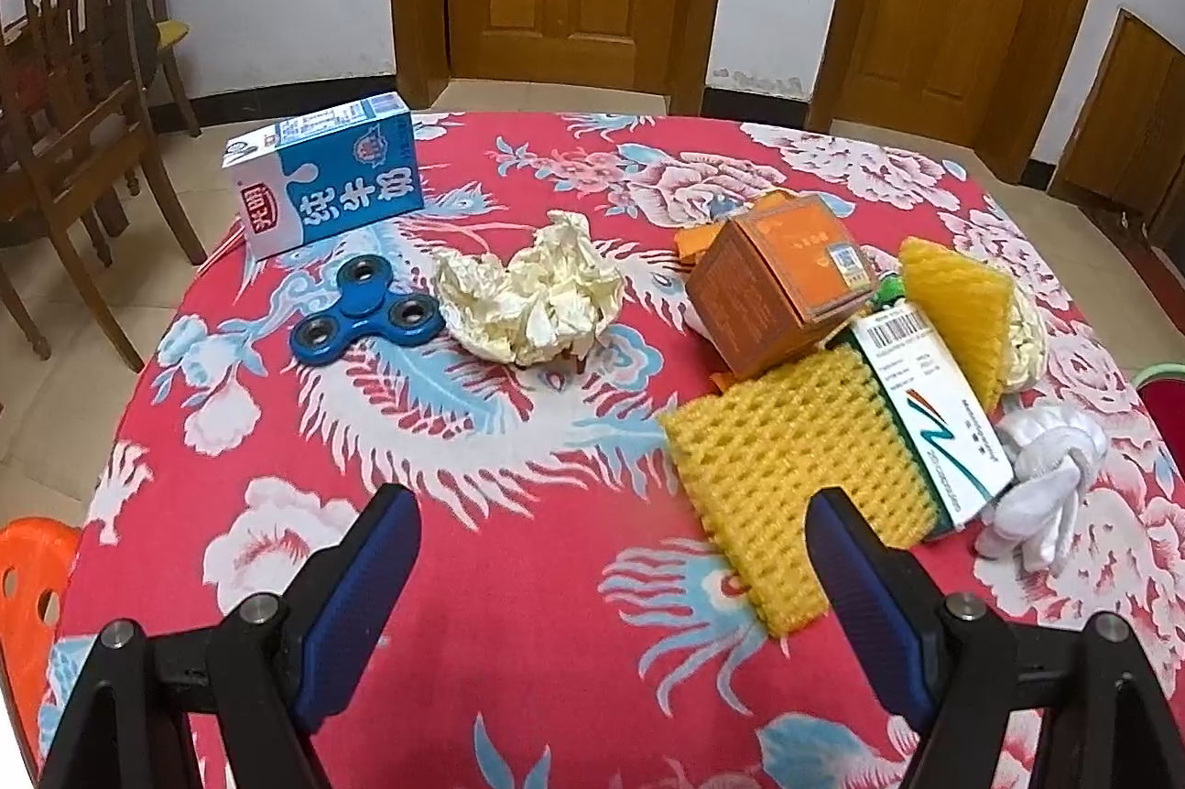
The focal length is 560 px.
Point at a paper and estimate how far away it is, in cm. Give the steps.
Location: (544, 307)
Endpoints: (447, 325), (617, 267)
Size in the image = √((617 - 447)² + (325 - 267)²) = 180 px
Real size ≈ 7.3 cm
Distance = focal length × real size / size in the image = 560 × 7.3 / 180 = 22.7 cm
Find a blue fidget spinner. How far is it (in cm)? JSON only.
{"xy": [366, 310], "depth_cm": 23.6}
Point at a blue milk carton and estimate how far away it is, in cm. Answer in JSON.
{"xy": [320, 174], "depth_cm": 26.4}
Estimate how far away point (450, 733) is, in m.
0.133
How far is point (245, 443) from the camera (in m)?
0.194
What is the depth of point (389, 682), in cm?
14.1
